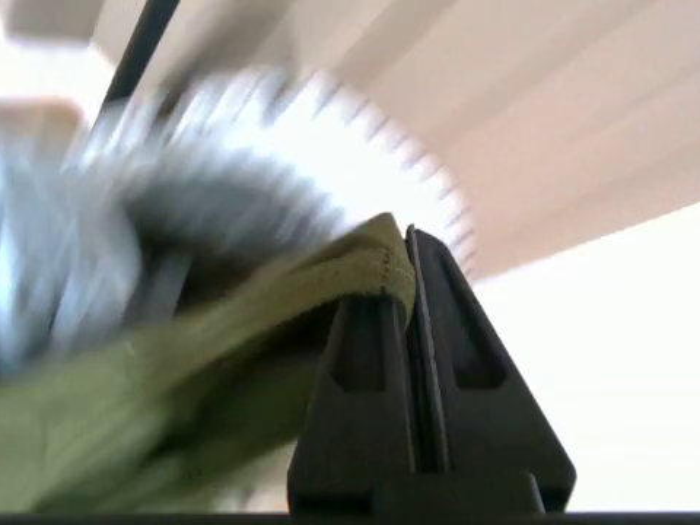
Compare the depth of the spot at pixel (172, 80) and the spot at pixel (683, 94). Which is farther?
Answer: The spot at pixel (172, 80)
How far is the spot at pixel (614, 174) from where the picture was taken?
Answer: Approx. 0.786 m
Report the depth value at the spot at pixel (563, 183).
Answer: Approx. 0.855 m
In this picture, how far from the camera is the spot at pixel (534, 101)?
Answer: Approx. 0.740 m
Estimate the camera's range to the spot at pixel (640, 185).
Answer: Approx. 0.764 m
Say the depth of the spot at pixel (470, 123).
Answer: Approx. 0.797 m
